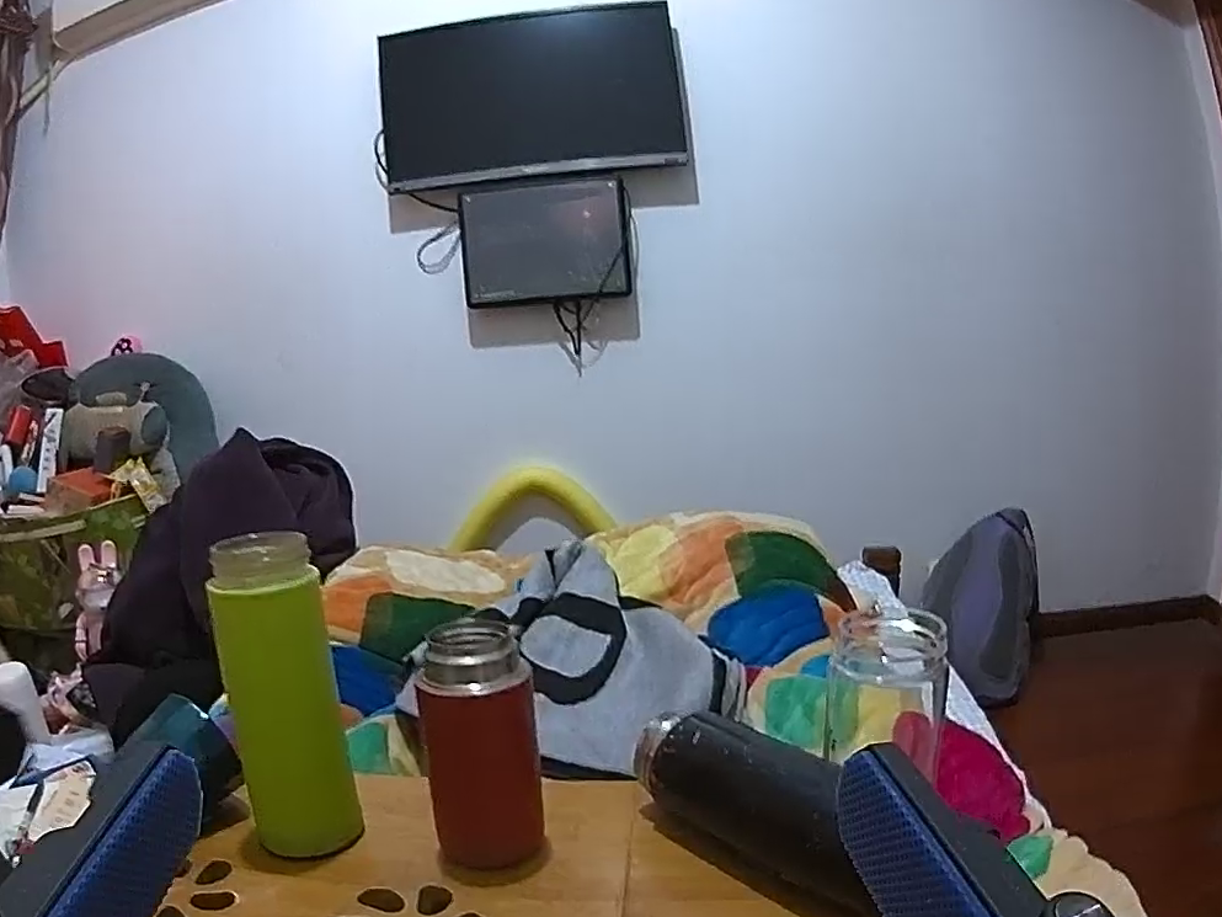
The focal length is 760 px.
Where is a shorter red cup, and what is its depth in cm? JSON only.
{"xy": [481, 747], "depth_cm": 36.7}
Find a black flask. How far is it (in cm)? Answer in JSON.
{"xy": [758, 806], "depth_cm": 34.4}
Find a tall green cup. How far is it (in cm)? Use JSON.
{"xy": [284, 702], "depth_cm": 38.6}
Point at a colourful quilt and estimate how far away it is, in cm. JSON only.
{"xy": [694, 559], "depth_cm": 106.3}
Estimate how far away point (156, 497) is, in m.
1.795
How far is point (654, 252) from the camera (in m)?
1.741
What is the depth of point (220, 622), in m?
0.383
